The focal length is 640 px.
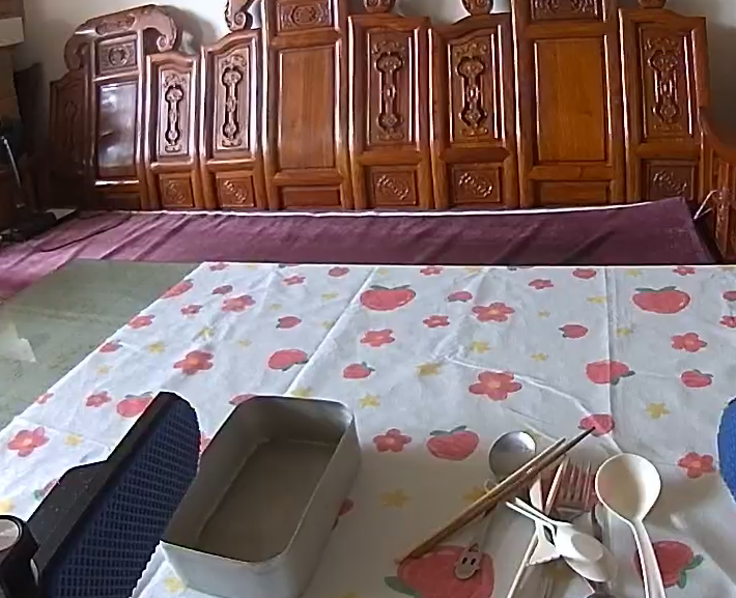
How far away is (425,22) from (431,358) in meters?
1.090

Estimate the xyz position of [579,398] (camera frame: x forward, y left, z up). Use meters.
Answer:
(0.635, -0.217, -0.107)

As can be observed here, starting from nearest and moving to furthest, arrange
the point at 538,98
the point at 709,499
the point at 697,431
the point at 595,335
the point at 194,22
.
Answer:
the point at 709,499, the point at 697,431, the point at 595,335, the point at 538,98, the point at 194,22

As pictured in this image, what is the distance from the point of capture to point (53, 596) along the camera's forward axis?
7.3 centimetres

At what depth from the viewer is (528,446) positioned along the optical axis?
0.560 metres

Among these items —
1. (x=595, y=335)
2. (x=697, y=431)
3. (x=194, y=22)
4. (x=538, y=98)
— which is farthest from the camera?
(x=194, y=22)

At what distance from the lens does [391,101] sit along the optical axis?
1597 millimetres

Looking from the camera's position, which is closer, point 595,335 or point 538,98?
point 595,335

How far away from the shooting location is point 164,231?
1.689 m

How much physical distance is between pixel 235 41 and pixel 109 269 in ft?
2.898

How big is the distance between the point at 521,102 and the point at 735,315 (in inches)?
36.26

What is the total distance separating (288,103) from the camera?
1.701m

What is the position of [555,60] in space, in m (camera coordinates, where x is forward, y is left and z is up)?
(1.426, -0.448, 0.577)

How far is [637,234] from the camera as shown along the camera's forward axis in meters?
1.244

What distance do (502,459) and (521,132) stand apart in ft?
3.651

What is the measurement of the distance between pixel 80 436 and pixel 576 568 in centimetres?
54.8

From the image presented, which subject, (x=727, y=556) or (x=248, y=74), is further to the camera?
(x=248, y=74)

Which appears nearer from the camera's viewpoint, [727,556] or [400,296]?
[727,556]

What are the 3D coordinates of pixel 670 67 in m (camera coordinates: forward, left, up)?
(1.329, -0.715, 0.546)

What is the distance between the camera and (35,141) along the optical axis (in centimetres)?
207.4

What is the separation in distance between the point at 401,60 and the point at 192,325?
98.4cm

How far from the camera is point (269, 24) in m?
1.666

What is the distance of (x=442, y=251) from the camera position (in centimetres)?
132.5
